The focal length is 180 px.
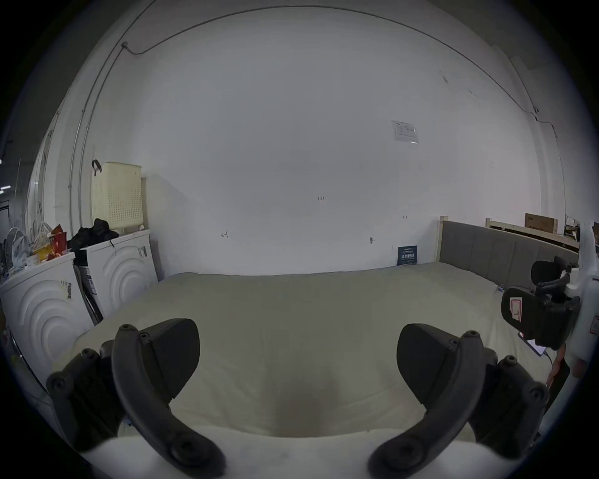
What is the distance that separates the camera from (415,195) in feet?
3.499

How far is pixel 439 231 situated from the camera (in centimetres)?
106.6

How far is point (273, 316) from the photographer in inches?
25.53

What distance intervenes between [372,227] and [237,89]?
4.428 feet

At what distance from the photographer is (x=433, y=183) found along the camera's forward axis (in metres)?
1.048

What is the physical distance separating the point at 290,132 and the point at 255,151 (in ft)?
0.837

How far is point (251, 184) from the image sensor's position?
40.91 inches

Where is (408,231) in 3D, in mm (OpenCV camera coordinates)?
(778, -62, 1114)

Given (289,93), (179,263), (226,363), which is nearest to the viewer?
(226,363)

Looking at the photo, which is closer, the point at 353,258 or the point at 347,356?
the point at 347,356

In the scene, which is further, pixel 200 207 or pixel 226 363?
pixel 200 207

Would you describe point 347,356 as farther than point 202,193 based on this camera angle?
No

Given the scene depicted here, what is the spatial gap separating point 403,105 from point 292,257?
4.649 ft

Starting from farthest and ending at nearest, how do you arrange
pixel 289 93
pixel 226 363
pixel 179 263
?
pixel 179 263 > pixel 289 93 > pixel 226 363

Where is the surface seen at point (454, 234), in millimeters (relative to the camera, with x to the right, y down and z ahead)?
(1045, -40, 897)

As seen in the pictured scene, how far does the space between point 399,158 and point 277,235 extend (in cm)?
98.9

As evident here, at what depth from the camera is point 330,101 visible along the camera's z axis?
93.3cm

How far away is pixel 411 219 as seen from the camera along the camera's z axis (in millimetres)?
1098

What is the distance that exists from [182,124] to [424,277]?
1.902m

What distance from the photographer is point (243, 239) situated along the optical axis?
1100 mm

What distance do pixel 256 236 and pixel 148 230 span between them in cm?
82.2

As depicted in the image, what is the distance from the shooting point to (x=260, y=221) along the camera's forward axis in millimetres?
1082

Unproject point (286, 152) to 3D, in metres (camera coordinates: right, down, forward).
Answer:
(-0.085, -0.540, 1.004)
